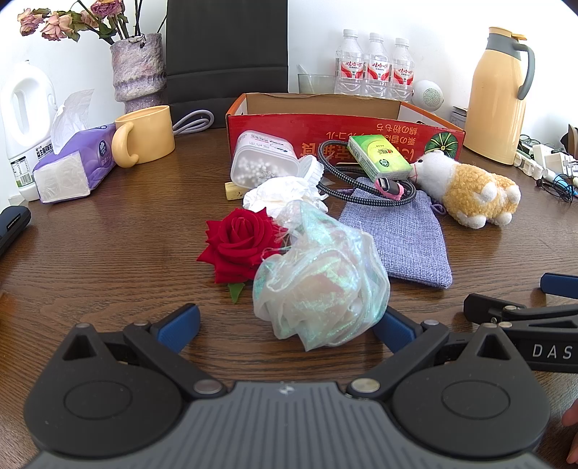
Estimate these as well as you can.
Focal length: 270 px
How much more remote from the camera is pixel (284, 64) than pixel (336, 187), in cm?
14.7

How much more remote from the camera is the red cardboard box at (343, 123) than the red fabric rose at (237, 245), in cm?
13.2

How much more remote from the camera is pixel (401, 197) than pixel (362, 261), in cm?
12.0

